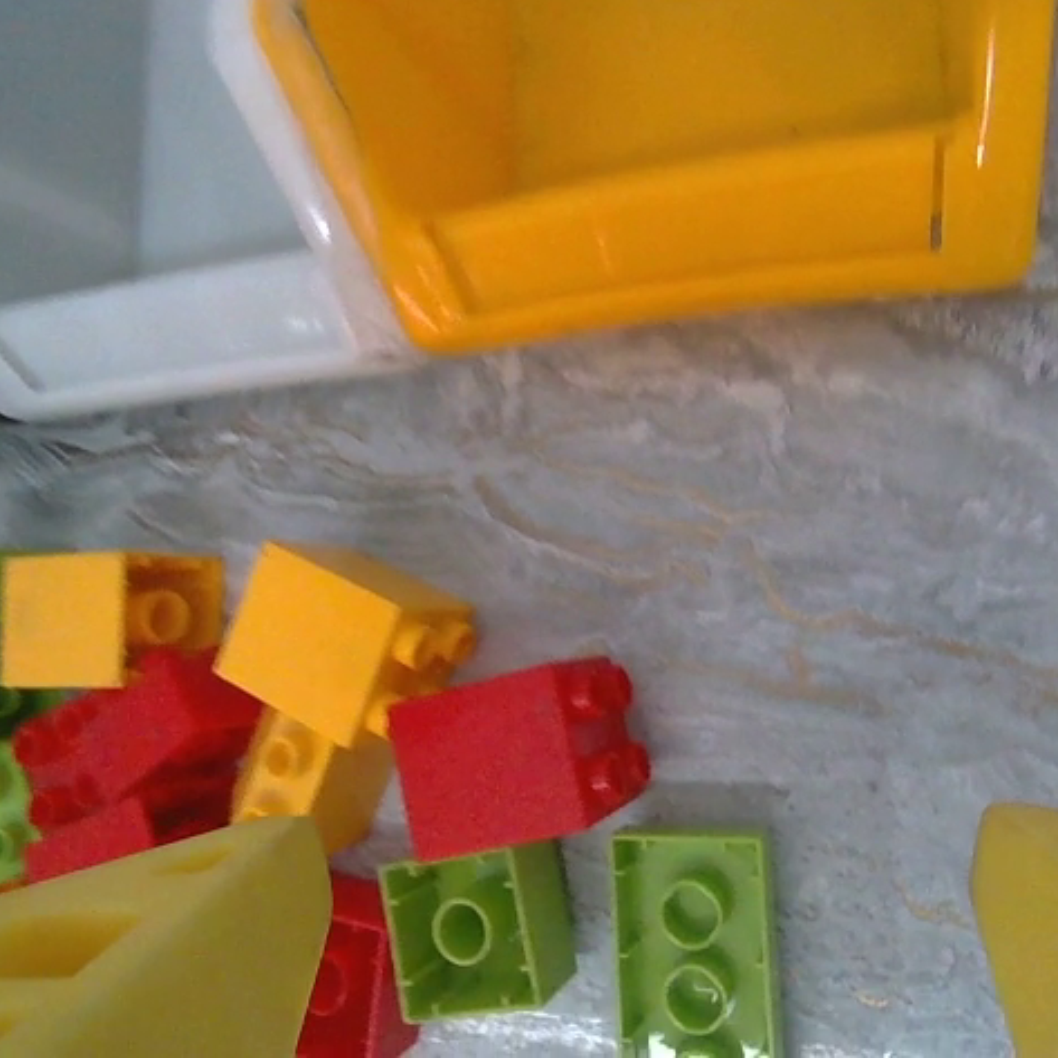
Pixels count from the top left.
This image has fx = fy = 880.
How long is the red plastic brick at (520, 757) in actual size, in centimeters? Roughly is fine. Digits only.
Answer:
5
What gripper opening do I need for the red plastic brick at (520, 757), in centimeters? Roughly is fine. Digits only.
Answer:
3
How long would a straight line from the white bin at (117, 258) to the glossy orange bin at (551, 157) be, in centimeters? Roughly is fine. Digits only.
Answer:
13
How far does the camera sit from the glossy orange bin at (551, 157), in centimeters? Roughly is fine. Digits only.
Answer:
21
